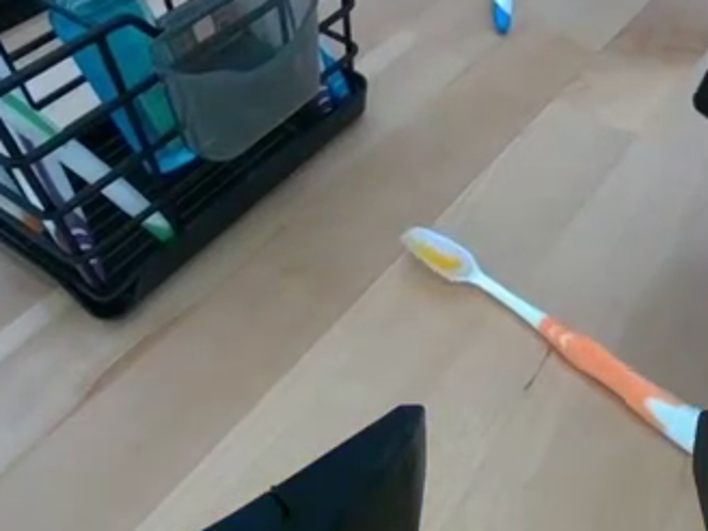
Do you think pixel <614, 98> or pixel <39, 350> is closer to the camera? Reply in plain English.
For pixel <614, 98> versus pixel <39, 350>, closer to the camera is pixel <39, 350>.

The orange toothbrush seen at <553, 342> is how far from the camera? Reply in plain English.
In this image, the depth of the orange toothbrush seen at <553, 342> is roughly 0.261m.

Would you say pixel <631, 372> lies more than 0.44m from where the camera is? Write 1 for yes and 0 for no.
0

the camera and pixel <320, 106> more than 0.1m apart? Write 1 for yes and 0 for no.
1

